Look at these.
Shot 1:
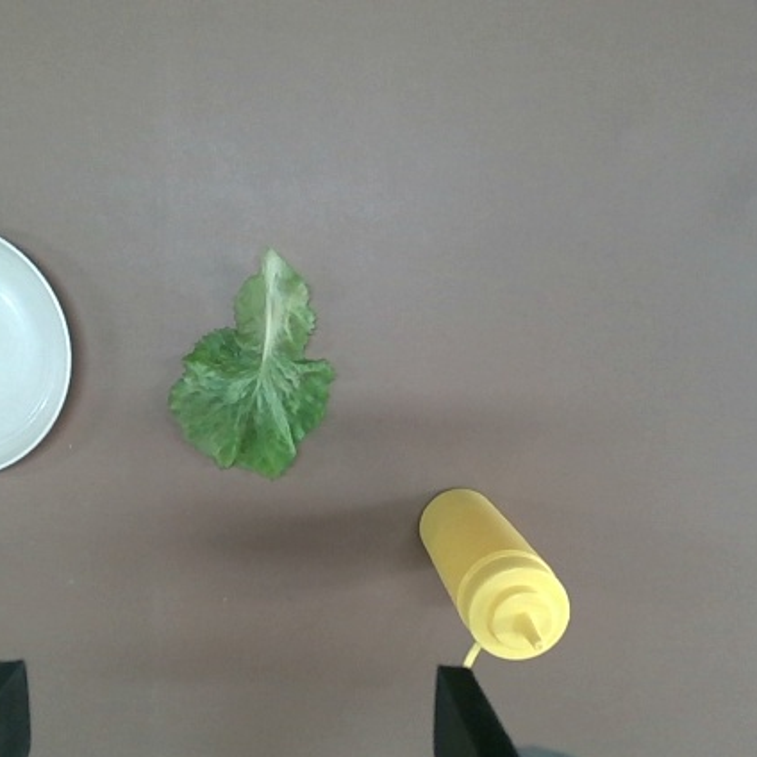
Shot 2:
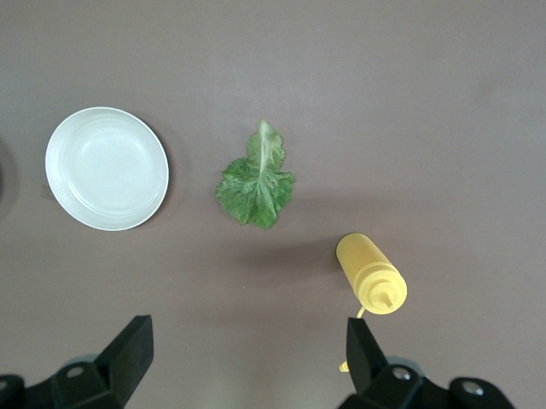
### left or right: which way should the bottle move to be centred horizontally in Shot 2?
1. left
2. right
1

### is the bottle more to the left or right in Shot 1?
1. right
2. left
1

